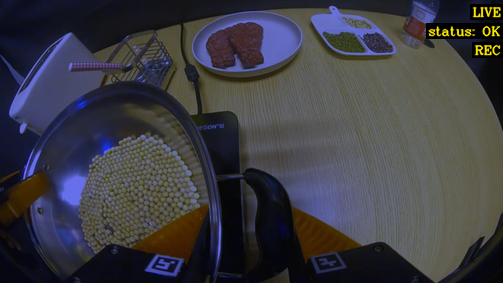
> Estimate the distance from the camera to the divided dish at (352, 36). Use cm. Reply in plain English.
Looks like 29.9 centimeters.
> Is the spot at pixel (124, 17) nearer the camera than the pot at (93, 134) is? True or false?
false
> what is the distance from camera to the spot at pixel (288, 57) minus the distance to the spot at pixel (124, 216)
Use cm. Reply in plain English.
11.0 centimeters more distance.
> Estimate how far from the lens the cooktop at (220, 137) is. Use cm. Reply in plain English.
Roughly 19.0 centimeters.
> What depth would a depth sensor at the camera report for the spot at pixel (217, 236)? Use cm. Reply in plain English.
Somewhere near 9.9 centimeters.
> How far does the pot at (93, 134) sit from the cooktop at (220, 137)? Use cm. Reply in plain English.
About 16.1 centimeters.
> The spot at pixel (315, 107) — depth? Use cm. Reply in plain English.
About 26.5 centimeters.
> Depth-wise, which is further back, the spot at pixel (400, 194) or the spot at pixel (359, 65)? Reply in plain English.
The spot at pixel (359, 65) lies farther out.
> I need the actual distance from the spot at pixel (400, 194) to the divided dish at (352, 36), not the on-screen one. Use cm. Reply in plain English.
32.5 centimeters or so.
